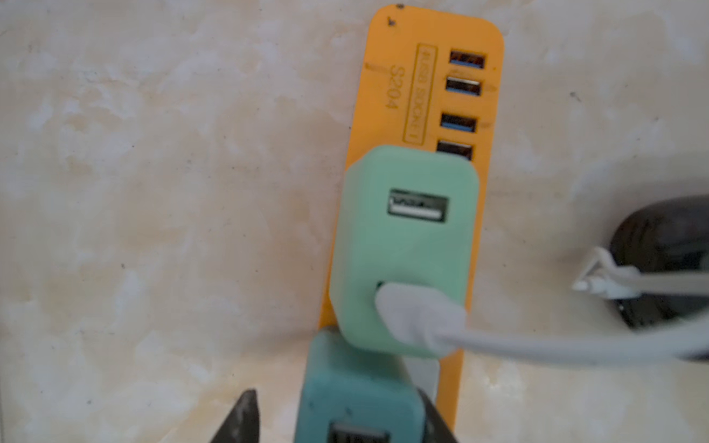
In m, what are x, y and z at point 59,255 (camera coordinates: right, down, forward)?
(-0.125, 0.013, 0.145)

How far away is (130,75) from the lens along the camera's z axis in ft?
0.503

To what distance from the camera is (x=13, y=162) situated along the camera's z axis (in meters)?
0.147

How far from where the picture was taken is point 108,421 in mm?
142

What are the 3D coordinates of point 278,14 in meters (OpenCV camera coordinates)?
(-0.035, -0.088, 0.160)

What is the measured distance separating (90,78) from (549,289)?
0.216m

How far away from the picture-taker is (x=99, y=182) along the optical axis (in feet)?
0.488

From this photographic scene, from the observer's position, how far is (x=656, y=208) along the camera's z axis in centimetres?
14.1

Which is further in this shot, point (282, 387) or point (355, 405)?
point (282, 387)

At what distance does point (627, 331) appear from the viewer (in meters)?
0.158

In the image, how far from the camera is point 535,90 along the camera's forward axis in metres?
0.164

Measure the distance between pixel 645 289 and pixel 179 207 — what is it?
0.181 metres

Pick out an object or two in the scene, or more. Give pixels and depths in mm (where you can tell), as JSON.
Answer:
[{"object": "mint adapter", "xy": [409, 247]}, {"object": "orange power strip", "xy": [392, 83], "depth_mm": 128}, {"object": "white cable", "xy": [610, 347]}]

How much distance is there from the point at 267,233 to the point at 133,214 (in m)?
0.058

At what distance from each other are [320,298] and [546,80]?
5.26 inches

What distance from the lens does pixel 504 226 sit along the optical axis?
158 millimetres

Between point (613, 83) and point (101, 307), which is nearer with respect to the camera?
point (101, 307)
